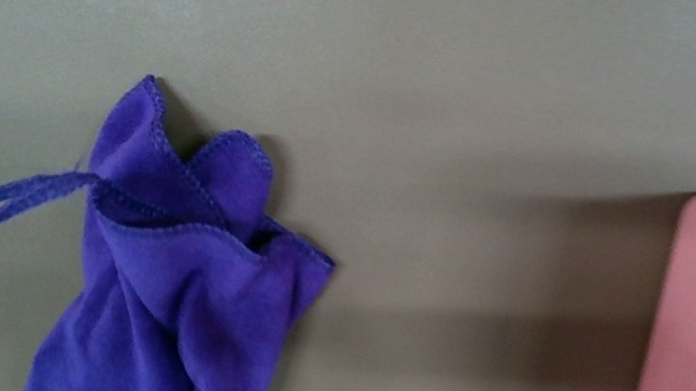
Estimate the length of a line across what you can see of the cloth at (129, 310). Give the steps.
Real size ≈ 14.0 cm
Edges: (25, 386), (262, 214)
Apparent size = √((262 − 25)² + (386 − 214)²) = 293 px
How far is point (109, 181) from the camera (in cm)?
21.3
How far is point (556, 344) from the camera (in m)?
0.284
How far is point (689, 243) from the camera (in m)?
0.250
